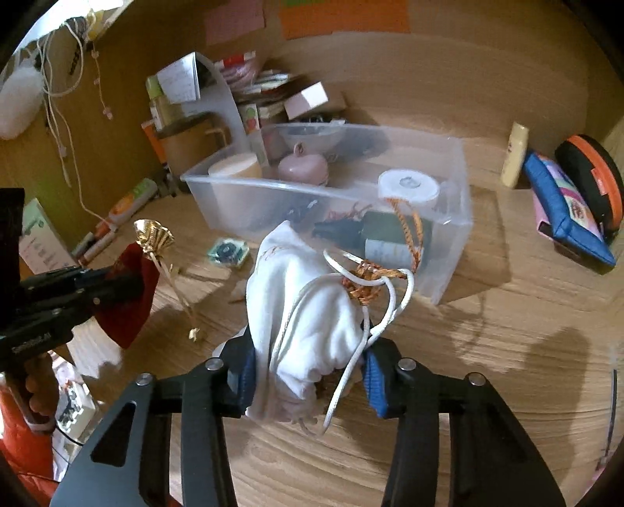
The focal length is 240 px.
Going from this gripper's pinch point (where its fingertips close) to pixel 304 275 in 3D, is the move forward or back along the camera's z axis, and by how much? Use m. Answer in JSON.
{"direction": "back", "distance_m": 0.035}

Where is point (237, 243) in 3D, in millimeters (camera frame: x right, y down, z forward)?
(-67, -15, 220)

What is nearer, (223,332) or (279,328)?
(279,328)

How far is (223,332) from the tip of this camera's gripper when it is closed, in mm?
80

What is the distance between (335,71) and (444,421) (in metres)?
0.447

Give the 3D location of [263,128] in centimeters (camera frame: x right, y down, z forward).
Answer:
(-6.3, -18.3, 29.7)

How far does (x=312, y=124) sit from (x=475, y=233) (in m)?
0.230

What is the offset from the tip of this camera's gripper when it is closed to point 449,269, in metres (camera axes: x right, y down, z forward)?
(0.088, -0.030, 0.004)

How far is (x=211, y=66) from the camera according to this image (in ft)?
0.743

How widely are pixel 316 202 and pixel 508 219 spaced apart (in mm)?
242

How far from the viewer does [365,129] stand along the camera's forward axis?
9.55 inches

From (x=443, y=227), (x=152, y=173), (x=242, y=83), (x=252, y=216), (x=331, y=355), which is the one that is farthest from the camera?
(x=152, y=173)

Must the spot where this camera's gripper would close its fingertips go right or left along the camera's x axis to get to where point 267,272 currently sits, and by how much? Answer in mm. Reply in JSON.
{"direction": "left", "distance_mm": 18}

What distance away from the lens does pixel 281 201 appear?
0.564 ft

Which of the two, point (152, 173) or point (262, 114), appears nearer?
point (262, 114)

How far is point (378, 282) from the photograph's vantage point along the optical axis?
108 mm

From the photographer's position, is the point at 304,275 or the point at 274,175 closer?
the point at 304,275

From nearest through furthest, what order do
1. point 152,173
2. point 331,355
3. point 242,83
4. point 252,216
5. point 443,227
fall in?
point 331,355 < point 443,227 < point 252,216 < point 242,83 < point 152,173

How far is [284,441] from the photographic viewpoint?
11.1 cm

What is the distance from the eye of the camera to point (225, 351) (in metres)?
0.084

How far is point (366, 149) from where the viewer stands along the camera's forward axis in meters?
0.263

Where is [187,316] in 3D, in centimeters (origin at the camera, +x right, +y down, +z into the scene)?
(-10.2, 4.8, 18.3)

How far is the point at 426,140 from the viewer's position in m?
0.216

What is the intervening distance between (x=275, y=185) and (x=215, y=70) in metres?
0.239

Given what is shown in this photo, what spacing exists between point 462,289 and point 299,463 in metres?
0.171

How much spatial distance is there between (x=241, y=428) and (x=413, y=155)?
299mm

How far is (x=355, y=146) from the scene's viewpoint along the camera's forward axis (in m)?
0.268
